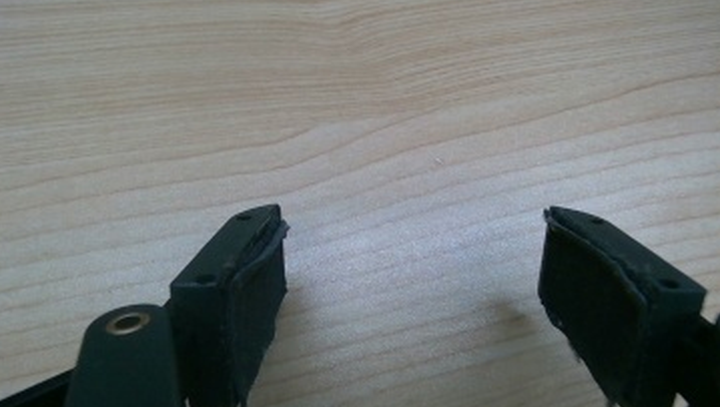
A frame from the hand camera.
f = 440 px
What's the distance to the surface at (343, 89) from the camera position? Looks like 0.147 m.
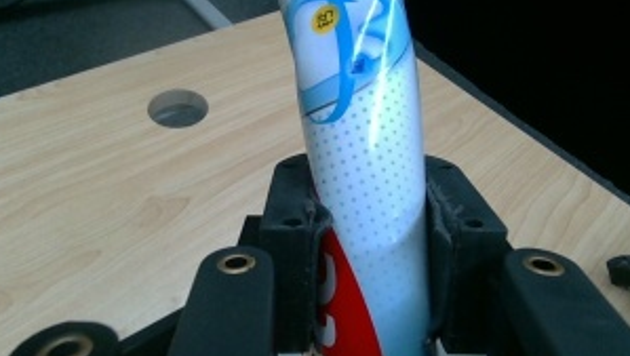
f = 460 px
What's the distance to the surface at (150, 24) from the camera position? Looks like 1.538 m.
